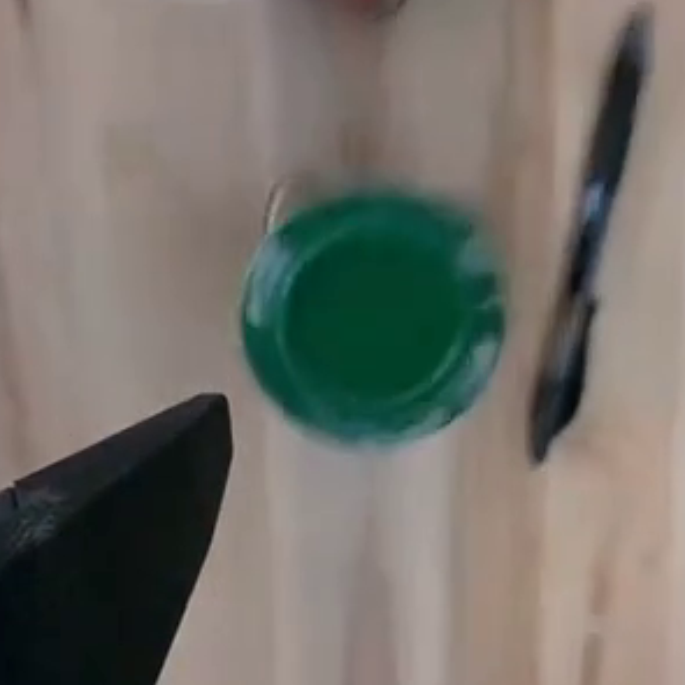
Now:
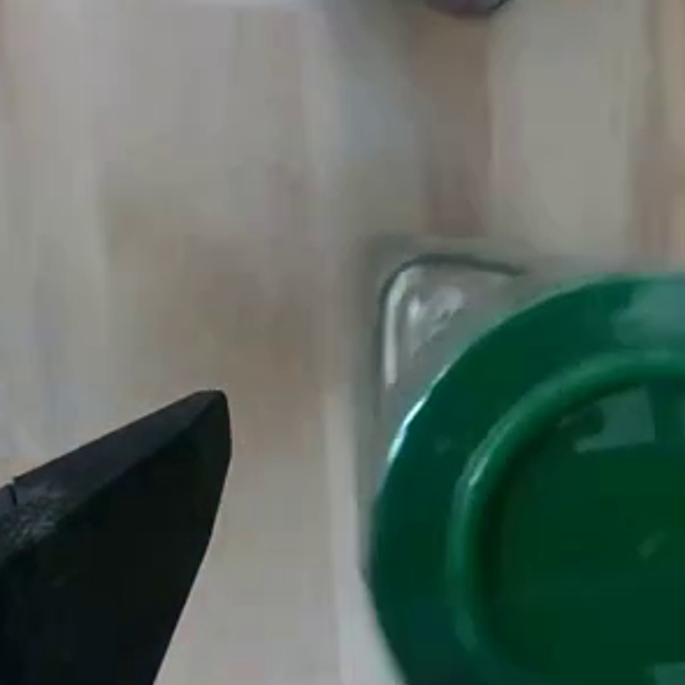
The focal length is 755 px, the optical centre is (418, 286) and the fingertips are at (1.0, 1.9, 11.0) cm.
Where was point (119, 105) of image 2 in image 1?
[117, 77]
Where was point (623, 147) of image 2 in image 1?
[484, 113]
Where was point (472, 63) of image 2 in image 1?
[375, 50]
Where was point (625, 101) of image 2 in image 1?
[487, 79]
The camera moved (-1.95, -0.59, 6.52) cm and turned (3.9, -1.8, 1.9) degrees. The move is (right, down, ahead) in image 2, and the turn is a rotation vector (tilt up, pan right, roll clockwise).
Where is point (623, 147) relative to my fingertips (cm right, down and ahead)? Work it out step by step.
In image 1: (484, 113)
Lens distortion: small
Without the rotation = (484, 113) rotated by (-3.9, 1.8, -1.9) degrees = (502, 163)
Disparity in x = 502 - 623 = -121 px
Pixels from centre = 502 - 418 = 84 px
Depth = (focal length · move right - pixels from centre · move ahead) / disparity = (755 · (-1.95) - 84 · 6.52) / (-121) = (-1472.25 - 547.68) / (-121) = -2019.93 / (-121) = 16.7 cm
Right of the camera = (x - centre x) · depth / focal length = (623 - 418) · 16.7 / 755 = 4.5 cm
Down from the camera = (y - centre y) · depth / focal length = (147 - 286) · 16.7 / 755 = -3.1 cm
Offset = (right, down, depth) - fingertips = (4.5, -3.1, 16.7) - (1.0, 1.9, 11.0) = (3.5, -5.0, 5.7) cm
Between the fingers? no
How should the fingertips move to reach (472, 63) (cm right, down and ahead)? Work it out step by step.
In image 1: (375, 50)
Lens distortion: small
Without the rotation = (375, 50) rotated by (-3.9, 1.8, -1.9) degrees = (393, 107)
Disparity in x = 393 - 472 = -79 px
Pixels from centre = 393 - 418 = -25 px
Depth = (focal length · move right - pixels from centre · move ahead) / disparity = (755 · (-1.95) - (-25) · 6.52) / (-79) = (-1472.25 - (-163)) / (-79) = -1309.25 / (-79) = 16.6 cm
Right of the camera = (x - centre x) · depth / focal length = (472 - 418) · 16.6 / 755 = 1.2 cm
Down from the camera = (y - centre y) · depth / focal length = (63 - 286) · 16.6 / 755 = -4.9 cm
Offset = (right, down, depth) - fingertips = (1.2, -4.9, 16.6) - (1.0, 1.9, 11.0) = (0.2, -6.8, 5.6) cm
Between the fingers? no
